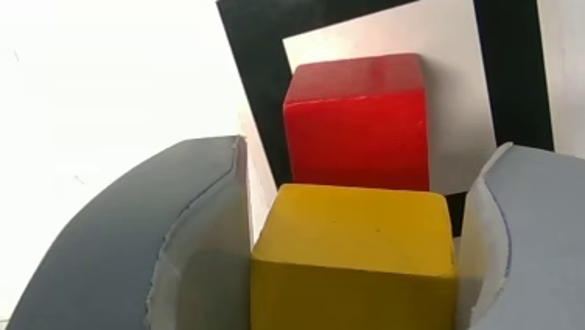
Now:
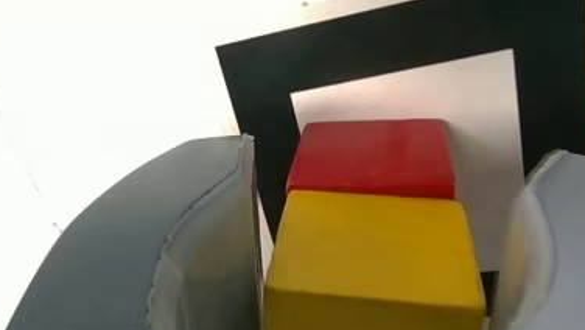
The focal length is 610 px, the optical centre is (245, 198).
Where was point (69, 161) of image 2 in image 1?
[88, 115]
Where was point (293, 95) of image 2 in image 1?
[285, 40]
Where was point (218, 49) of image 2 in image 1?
[218, 2]
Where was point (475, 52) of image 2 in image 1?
out of view
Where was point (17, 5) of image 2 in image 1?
out of view
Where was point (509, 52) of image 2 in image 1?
out of view
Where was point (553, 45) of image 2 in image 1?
out of view
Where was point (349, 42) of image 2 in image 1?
out of view
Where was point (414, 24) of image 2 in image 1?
out of view
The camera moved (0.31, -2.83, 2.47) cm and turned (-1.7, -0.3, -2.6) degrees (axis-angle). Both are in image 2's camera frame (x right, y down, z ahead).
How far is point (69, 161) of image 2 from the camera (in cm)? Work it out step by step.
In image 1: (88, 115)
Lens distortion: small
With the camera's turn undone = (88, 115) rotated by (1.7, 0.3, 2.6) degrees = (95, 90)
Shift in y = 90 - 161 = -71 px
Pixels from centre = 90 - 198 = -108 px
Depth = (focal length · move down - pixels from centre · move ahead) / shift = (610 · (-2.83) - (-108) · 2.47) / (-71) = (-1726.3 - (-266.76)) / (-71) = -1459.54 / (-71) = 20.6 cm
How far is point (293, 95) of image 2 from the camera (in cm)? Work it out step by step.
In image 1: (285, 40)
Lens distortion: small
With the camera's turn undone = (285, 40) rotated by (1.7, 0.3, 2.6) degrees = (296, 23)
Shift in y = 23 - 95 = -72 px
Pixels from centre = 23 - 198 = -175 px
Depth = (focal length · move down - pixels from centre · move ahead) / shift = (610 · (-2.83) - (-175) · 2.47) / (-72) = (-1726.3 - (-432.25)) / (-72) = -1294.05 / (-72) = 18.0 cm
